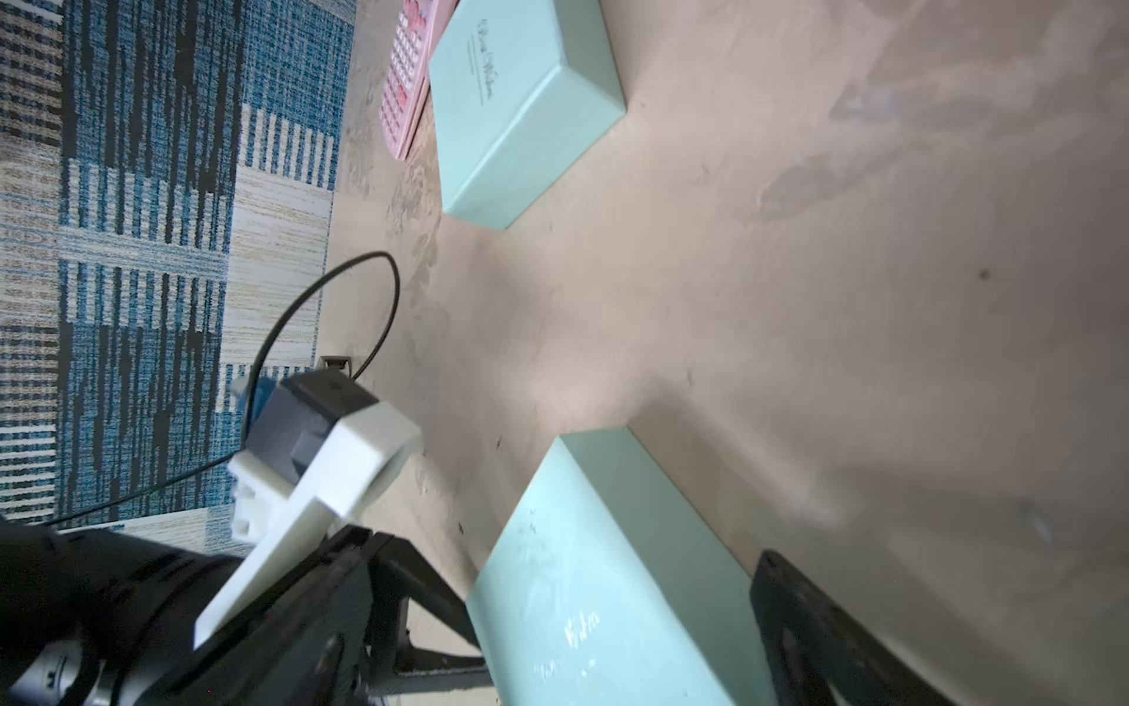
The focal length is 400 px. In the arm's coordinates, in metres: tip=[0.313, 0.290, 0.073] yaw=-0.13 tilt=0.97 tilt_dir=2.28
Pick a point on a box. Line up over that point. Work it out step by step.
Box: pixel (611, 598)
Going straight down, the gripper lands at: (621, 552)
Gap right in the image ≈ -0.003 m
Gap up in the image ≈ -0.013 m
Image right, in the arm's axes = (cos(yaw), sin(yaw)) = (cos(-0.13), sin(-0.13)) = (0.992, -0.130)
Image up, in the arm's axes = (-sin(yaw), cos(yaw)) = (0.130, 0.992)
Move = gap right · image right + gap up · image up = -0.003 · (0.992, -0.130) + (-0.013) · (0.130, 0.992) = (-0.005, -0.013) m
Target = tip + move = (0.313, 0.290) + (-0.005, -0.013) = (0.308, 0.277) m
Length of the move = √((-0.005)² + (-0.013)²) = 0.014 m
Lined up before moving (within 0.02 m)? 0.014 < 0.02, so yes
